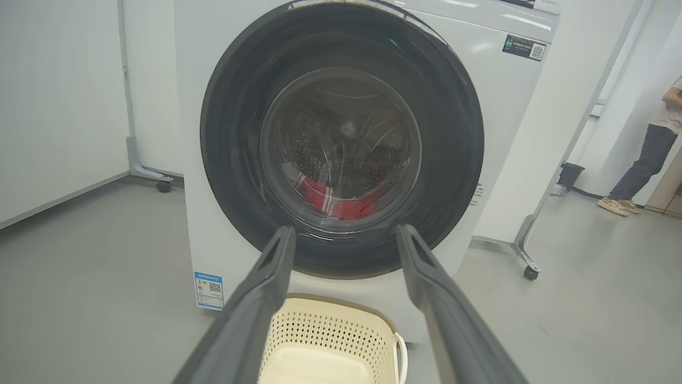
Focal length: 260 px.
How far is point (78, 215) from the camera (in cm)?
86.4
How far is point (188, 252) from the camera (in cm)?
83.0
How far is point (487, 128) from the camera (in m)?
0.43
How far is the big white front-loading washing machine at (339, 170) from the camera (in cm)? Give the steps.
Actual size: about 57.4 cm
Edge pixels: (185, 170), (500, 170)
Apparent size = 500 - 185 = 315 px
Depth = focal length * actual size / apparent size = 260 * 57.4 / 315 = 47.4 cm
